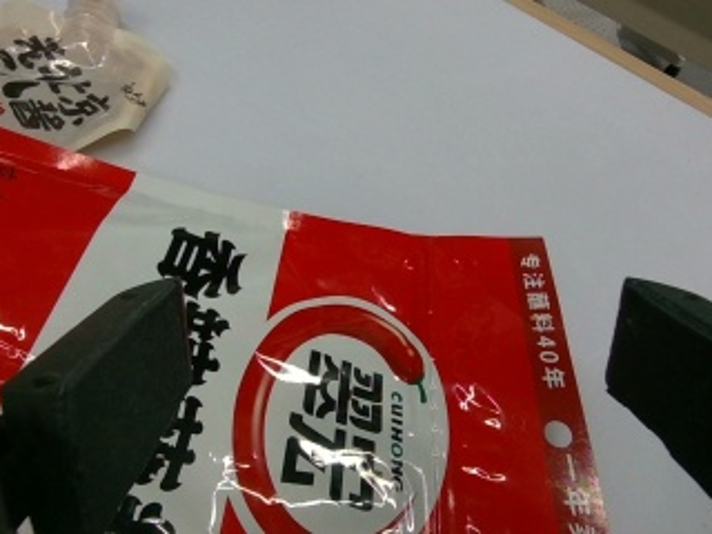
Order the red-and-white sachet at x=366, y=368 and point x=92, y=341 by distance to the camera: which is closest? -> Point x=92, y=341.
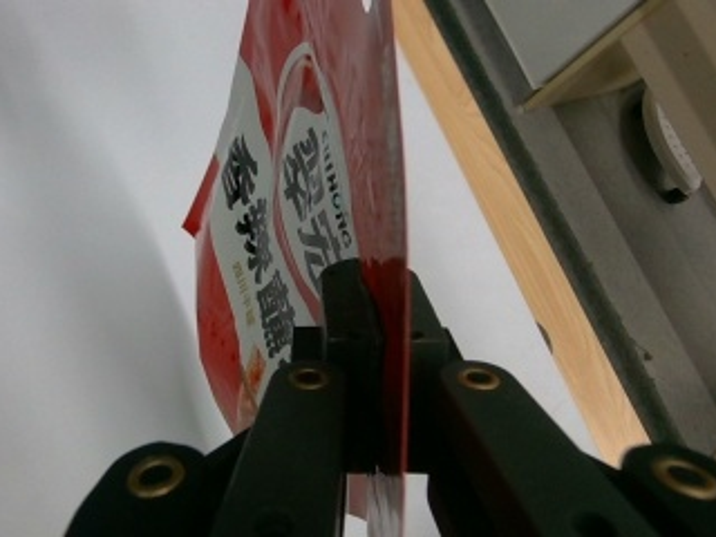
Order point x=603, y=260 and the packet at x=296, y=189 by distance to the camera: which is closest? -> The packet at x=296, y=189.
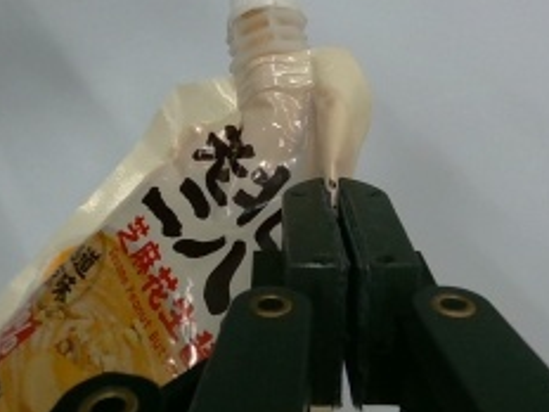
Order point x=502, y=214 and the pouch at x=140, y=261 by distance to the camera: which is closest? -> The pouch at x=140, y=261.
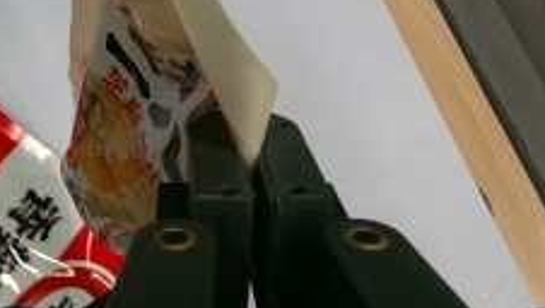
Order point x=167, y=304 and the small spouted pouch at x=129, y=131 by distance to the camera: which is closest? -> Point x=167, y=304.
